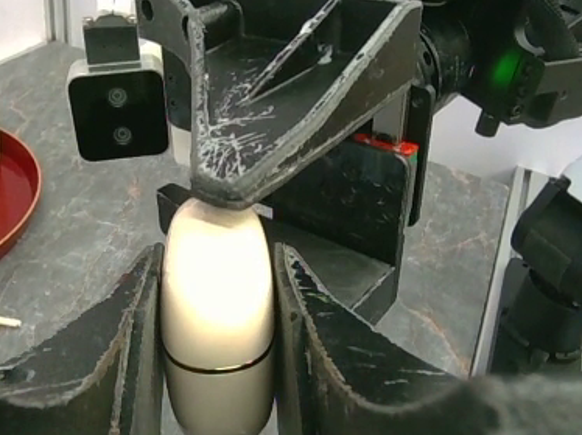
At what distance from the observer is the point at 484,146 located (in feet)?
2.66

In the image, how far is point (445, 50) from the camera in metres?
0.26

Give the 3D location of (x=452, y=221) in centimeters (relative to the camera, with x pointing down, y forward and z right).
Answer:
(0.3, 69.2, 17.5)

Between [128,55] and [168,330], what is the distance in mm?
169

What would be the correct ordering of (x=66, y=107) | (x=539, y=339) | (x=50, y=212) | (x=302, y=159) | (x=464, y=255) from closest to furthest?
(x=302, y=159) < (x=539, y=339) < (x=50, y=212) < (x=464, y=255) < (x=66, y=107)

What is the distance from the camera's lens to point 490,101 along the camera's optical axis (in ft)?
0.93

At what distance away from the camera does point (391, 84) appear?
0.16 m

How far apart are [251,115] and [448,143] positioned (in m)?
0.72

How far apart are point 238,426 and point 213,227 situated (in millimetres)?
39

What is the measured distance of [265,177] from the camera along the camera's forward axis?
0.13 metres

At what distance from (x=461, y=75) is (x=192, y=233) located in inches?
7.55

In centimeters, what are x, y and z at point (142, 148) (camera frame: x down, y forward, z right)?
(-3.1, 26.6, -6.6)

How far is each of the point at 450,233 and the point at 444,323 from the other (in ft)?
0.45

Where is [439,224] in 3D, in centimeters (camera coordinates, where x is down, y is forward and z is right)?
(0.7, 68.3, 16.0)

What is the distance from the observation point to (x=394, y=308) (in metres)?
0.57

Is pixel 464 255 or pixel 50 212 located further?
pixel 464 255

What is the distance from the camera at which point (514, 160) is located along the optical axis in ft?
2.65

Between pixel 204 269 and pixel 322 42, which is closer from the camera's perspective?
pixel 204 269

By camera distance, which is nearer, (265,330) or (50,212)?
(265,330)

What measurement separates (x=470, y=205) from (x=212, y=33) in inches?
23.25

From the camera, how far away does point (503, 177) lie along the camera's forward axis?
2.696ft

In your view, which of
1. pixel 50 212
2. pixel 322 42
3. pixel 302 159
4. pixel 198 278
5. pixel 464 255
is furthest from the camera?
pixel 464 255

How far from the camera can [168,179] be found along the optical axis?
669mm
